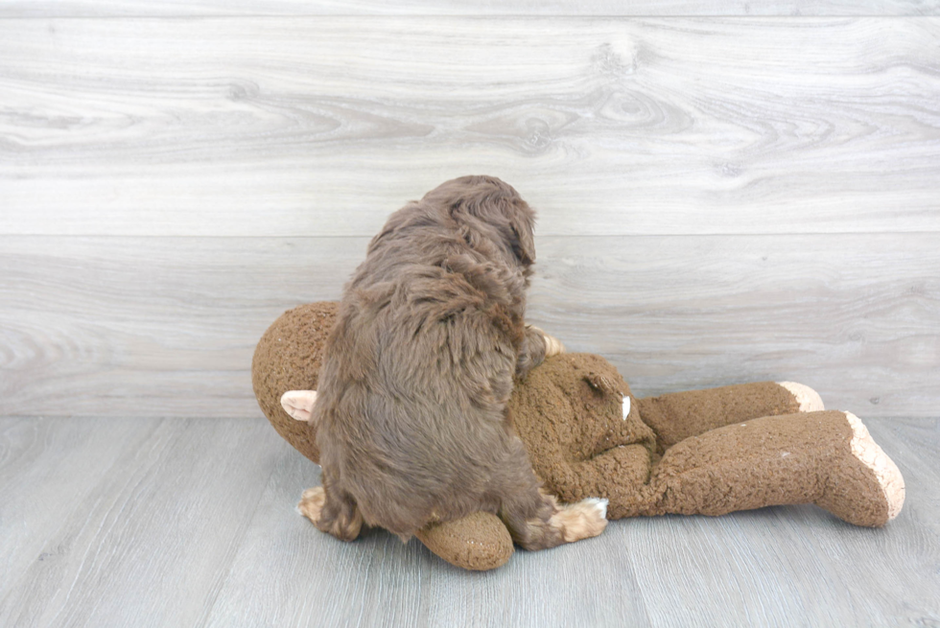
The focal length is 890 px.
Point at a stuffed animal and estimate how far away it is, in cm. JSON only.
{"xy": [625, 441], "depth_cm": 80.4}
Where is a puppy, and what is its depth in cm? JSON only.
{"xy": [436, 378], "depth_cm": 68.0}
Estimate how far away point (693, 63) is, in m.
0.871
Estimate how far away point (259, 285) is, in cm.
94.2
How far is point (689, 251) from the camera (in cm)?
91.7
